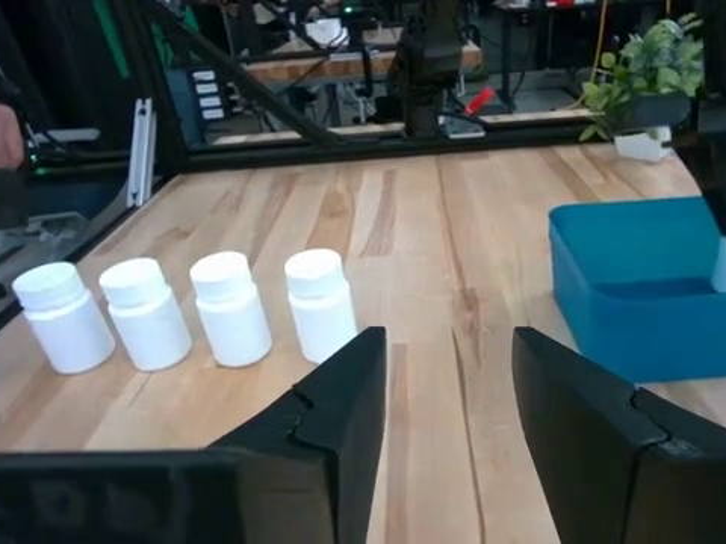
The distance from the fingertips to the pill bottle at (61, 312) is 33cm.
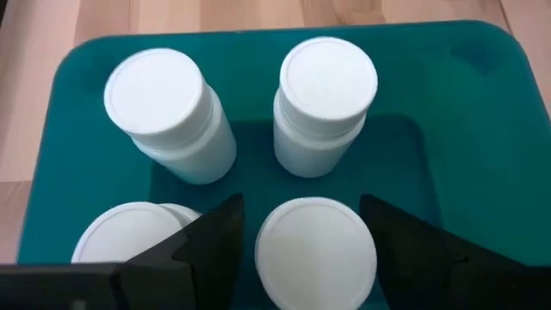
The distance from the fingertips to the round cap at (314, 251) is 3cm.
